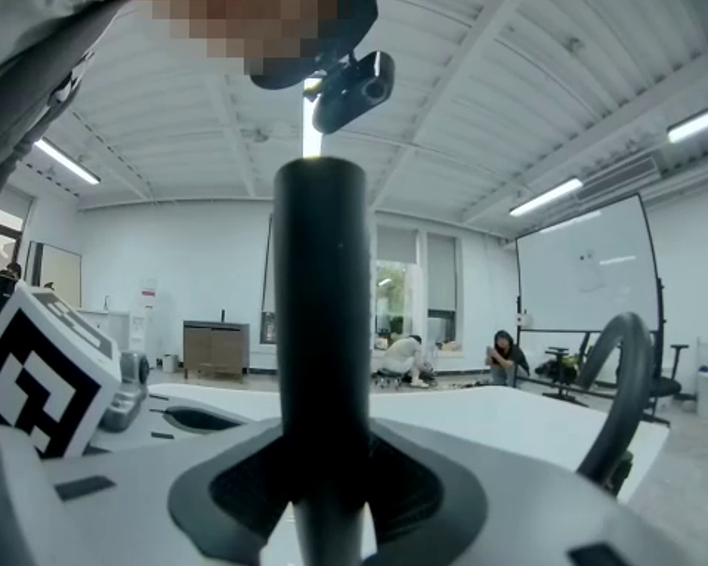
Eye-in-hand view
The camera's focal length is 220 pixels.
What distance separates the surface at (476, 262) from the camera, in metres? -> Approx. 3.859 m.
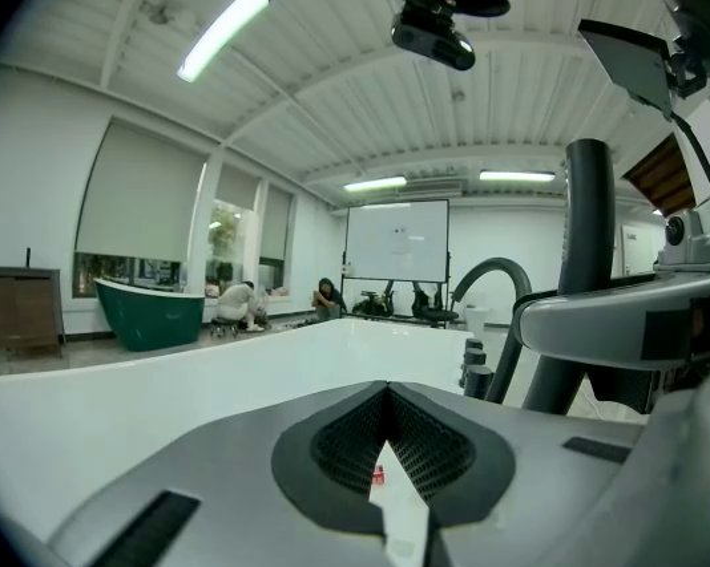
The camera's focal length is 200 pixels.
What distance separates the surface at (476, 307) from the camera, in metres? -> Approx. 3.339 m.
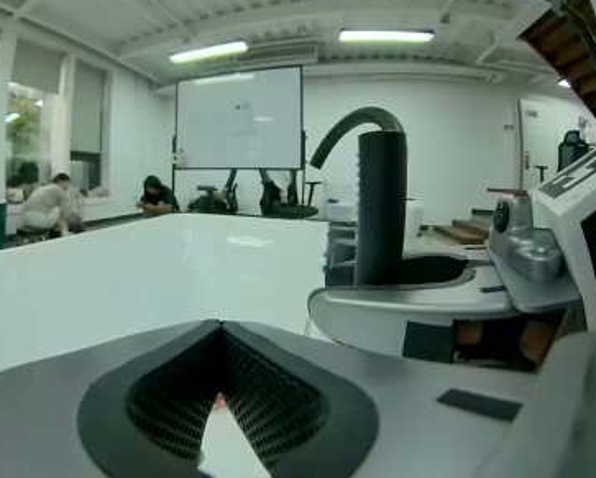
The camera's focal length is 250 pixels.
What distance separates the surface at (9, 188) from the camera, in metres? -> Approx. 1.459 m.
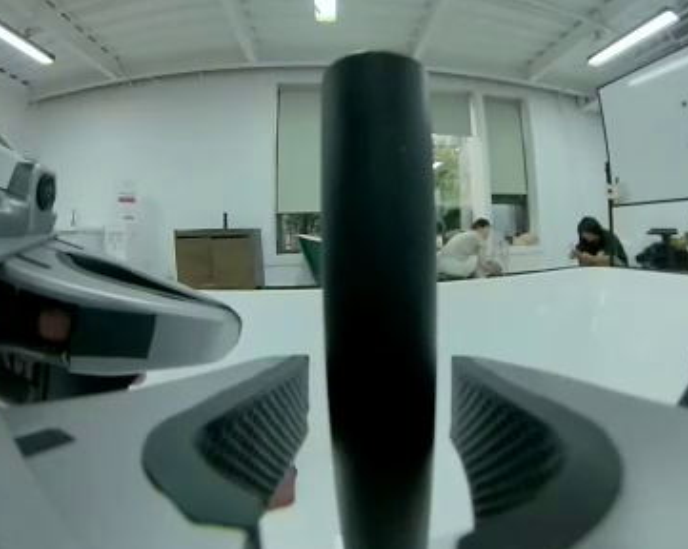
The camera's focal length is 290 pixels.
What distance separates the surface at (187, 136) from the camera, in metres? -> Approx. 2.853 m.
